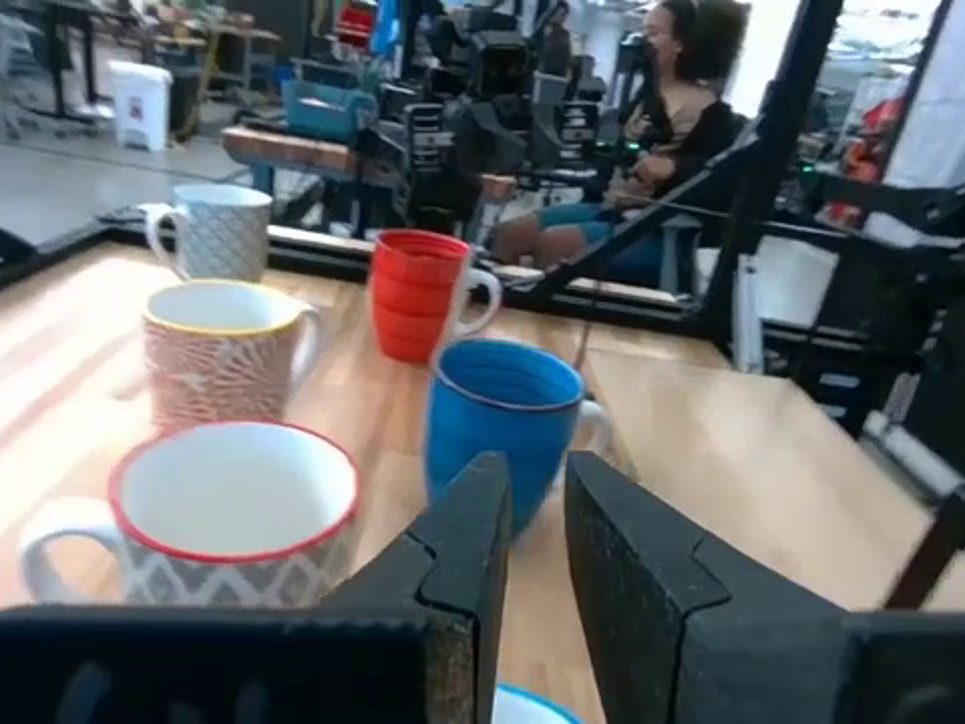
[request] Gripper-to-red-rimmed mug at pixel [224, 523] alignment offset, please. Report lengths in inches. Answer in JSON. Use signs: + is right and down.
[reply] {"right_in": -4.5, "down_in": 3.6}
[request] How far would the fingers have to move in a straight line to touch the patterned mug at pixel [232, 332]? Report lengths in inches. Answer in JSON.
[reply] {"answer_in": 10.9}
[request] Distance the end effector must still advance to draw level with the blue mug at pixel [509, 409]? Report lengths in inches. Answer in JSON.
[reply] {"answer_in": 8.2}
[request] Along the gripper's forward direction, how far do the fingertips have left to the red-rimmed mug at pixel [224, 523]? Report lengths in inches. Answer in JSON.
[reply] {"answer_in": 4.8}
